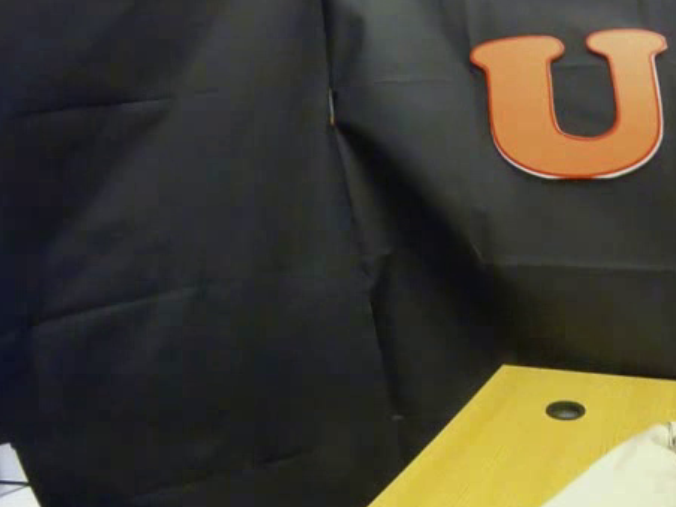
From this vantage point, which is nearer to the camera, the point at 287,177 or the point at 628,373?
the point at 628,373

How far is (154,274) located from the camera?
69.3 centimetres

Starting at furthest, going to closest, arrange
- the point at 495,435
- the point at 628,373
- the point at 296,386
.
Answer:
1. the point at 296,386
2. the point at 628,373
3. the point at 495,435

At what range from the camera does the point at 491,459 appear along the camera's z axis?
0.433 m

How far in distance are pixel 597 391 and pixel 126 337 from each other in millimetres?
688

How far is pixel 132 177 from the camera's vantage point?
68.1 centimetres

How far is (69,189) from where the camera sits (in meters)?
0.638

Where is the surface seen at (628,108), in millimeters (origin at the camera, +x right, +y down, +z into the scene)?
(390, -268, 577)

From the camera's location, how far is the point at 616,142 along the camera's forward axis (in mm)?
596

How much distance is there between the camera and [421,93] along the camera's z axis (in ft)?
2.458

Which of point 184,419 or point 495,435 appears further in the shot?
point 184,419

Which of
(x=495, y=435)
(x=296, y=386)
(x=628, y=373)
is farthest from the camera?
(x=296, y=386)

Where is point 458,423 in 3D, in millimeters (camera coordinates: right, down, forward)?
(143, 232, 530)

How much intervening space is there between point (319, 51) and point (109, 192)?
1.439ft

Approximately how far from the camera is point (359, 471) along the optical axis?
2.608 feet

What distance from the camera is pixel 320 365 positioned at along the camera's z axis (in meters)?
0.782

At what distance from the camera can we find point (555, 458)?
0.407 m

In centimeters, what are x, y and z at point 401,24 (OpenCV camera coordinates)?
(8.1, -46.6, 75.5)

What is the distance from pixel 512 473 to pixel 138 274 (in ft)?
1.941

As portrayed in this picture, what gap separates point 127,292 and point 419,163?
49.9cm

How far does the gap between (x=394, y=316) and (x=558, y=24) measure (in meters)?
0.628

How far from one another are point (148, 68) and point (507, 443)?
2.649ft
